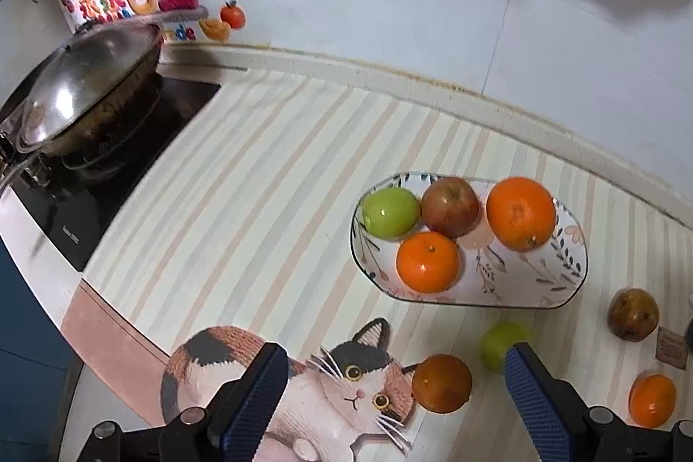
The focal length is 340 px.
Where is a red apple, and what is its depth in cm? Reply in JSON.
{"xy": [450, 207], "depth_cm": 33.4}
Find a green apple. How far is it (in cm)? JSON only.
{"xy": [392, 213], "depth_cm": 33.6}
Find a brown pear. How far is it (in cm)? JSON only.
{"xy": [633, 315], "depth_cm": 30.2}
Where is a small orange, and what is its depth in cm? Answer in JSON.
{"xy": [426, 262], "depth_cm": 31.6}
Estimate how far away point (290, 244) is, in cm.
37.8
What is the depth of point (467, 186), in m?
0.34
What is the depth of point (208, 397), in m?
0.30
